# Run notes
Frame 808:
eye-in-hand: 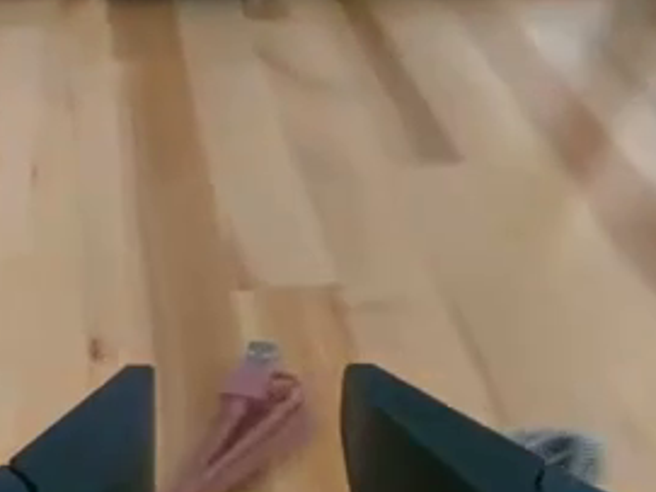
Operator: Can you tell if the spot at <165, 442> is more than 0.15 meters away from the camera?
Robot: yes
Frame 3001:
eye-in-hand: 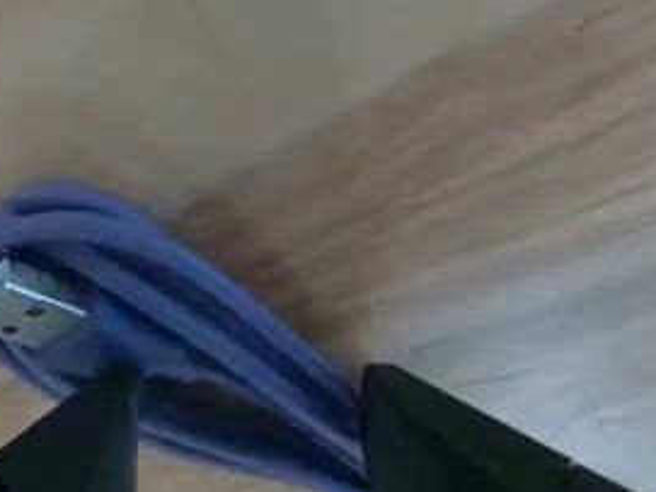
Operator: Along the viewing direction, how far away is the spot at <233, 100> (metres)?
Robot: 0.094 meters
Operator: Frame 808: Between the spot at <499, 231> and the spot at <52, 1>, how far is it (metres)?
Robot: 0.322 meters
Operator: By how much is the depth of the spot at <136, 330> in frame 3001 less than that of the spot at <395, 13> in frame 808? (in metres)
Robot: 0.428 meters
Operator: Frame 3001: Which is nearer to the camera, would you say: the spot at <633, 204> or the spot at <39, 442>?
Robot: the spot at <39, 442>
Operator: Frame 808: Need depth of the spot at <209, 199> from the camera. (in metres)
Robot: 0.372 meters
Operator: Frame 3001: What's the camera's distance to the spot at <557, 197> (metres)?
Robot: 0.106 meters
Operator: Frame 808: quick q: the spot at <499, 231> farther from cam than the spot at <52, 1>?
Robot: no
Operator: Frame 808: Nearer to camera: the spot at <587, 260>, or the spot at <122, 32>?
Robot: the spot at <587, 260>
